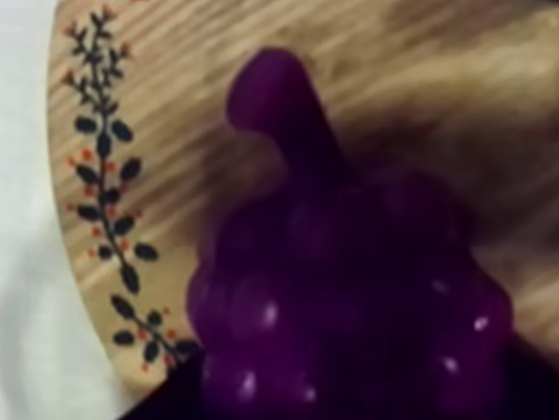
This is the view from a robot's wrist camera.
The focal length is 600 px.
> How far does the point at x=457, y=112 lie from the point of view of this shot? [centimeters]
approx. 14 centimeters
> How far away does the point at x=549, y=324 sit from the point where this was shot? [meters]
approx. 0.14 meters
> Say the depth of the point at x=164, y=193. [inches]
approx. 7 inches
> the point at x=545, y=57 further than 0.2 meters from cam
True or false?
false
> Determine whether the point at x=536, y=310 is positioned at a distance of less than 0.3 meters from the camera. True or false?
true
